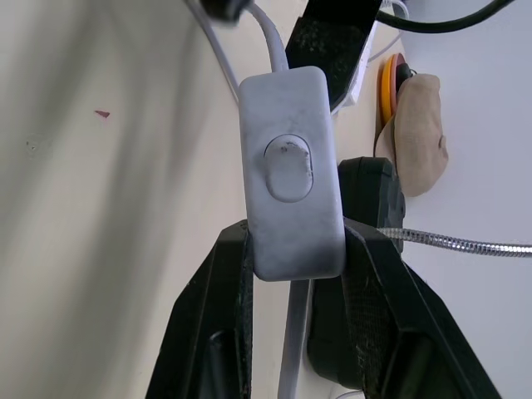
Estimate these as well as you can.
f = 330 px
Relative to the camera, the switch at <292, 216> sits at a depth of 8.2 cm.
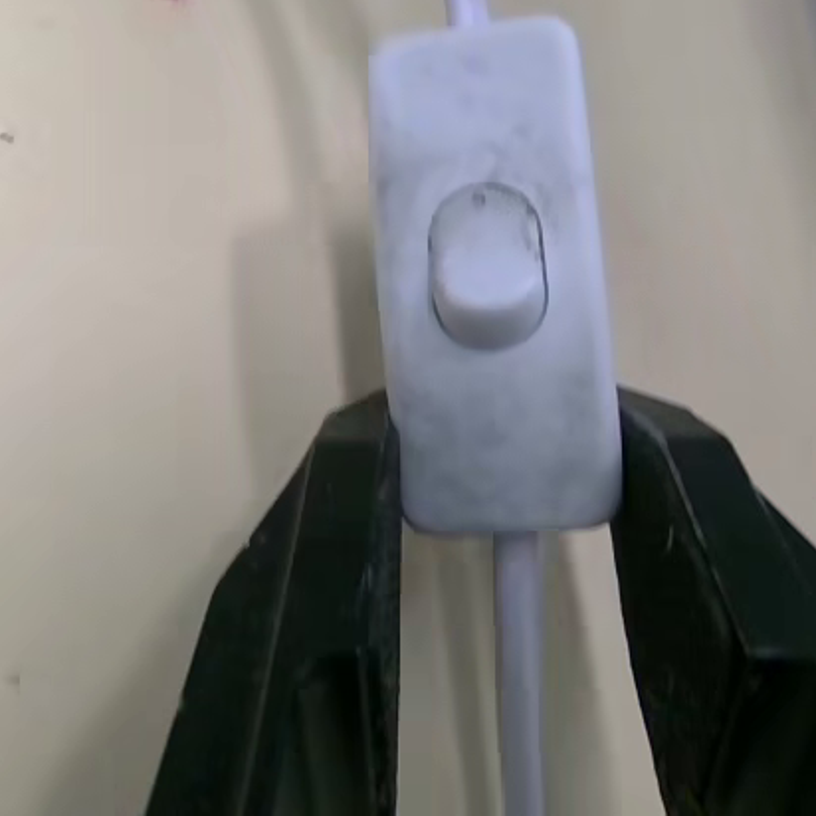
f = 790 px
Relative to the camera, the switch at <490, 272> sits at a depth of 8.0 cm.
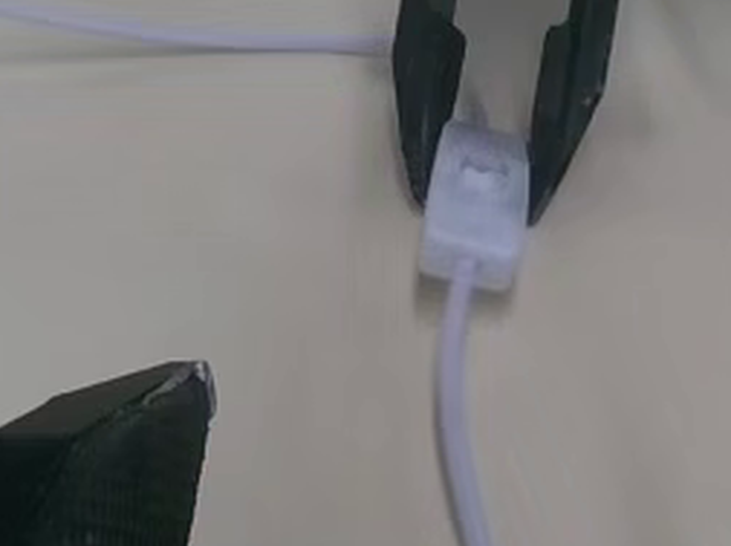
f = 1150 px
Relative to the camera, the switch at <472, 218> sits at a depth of 28.6 cm.
